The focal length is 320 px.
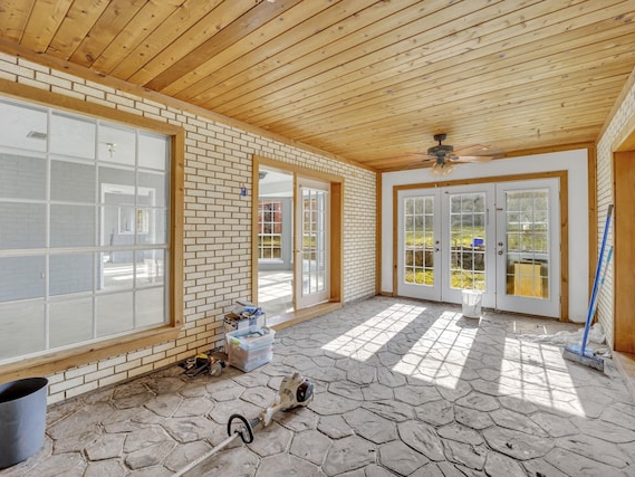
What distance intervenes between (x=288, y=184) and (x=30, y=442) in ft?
25.5

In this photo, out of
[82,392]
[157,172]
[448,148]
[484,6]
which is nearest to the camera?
[484,6]

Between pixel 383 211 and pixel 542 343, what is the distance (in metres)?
3.49

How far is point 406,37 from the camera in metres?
2.19

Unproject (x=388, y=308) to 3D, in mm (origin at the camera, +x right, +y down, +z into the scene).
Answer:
(1197, 1183, 5444)

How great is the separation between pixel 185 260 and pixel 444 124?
3.33 metres

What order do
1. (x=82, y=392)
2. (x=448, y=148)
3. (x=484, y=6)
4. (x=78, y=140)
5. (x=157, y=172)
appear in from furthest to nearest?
(x=78, y=140)
(x=448, y=148)
(x=157, y=172)
(x=82, y=392)
(x=484, y=6)

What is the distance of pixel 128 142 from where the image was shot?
12.1ft

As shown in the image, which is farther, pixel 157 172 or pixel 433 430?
pixel 157 172

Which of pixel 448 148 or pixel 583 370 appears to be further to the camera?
pixel 448 148

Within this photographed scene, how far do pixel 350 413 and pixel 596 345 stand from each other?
10.5ft

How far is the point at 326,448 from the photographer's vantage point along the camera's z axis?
6.64 ft

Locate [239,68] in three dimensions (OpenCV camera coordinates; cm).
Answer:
(-63, -137, 263)

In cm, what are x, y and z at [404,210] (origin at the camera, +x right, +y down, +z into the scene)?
(169, -54, 630)

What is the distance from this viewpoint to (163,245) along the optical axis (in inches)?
125

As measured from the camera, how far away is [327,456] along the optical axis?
1957mm

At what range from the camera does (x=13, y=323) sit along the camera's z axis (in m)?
4.69

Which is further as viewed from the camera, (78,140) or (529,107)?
(78,140)

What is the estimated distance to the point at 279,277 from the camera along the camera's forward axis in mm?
8880

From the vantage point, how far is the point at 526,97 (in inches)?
123

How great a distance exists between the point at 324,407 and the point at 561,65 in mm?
3236

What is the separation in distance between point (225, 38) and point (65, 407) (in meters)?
2.95

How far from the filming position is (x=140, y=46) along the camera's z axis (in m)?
2.32
